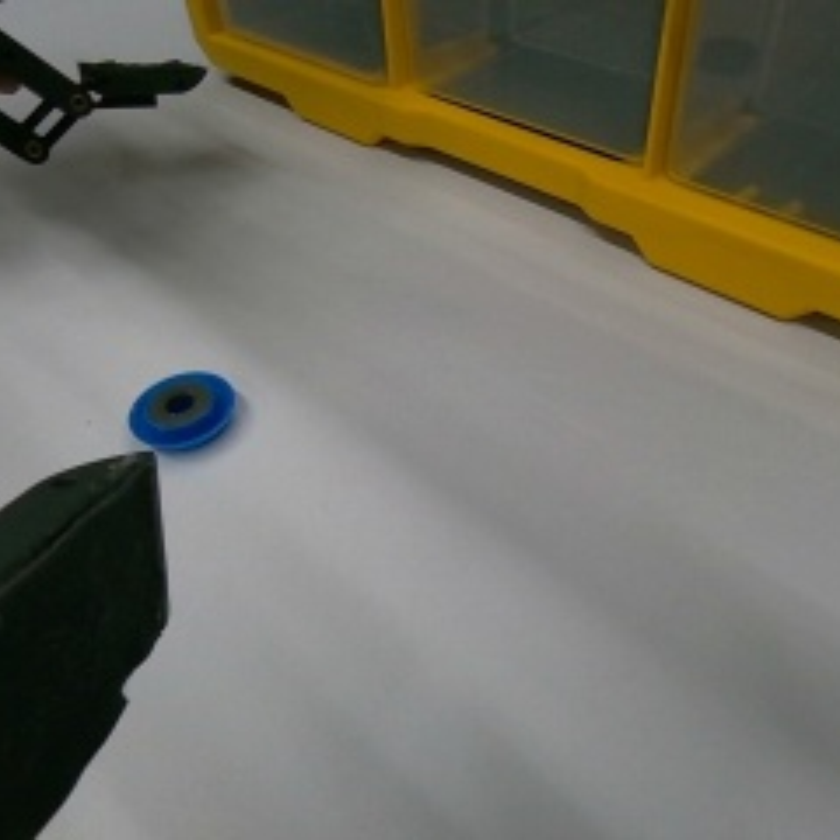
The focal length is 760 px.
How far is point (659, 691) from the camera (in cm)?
15.6
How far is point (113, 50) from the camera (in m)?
0.431
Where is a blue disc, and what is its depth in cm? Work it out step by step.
Location: (183, 407)
Edges: (131, 411), (232, 411)
Size in pixels = 232 − 131 = 101 px
Real size ≈ 2.9 cm
Depth = focal length × real size / size in pixels = 760 × 2.9 / 101 = 21.8 cm
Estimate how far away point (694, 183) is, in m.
0.245
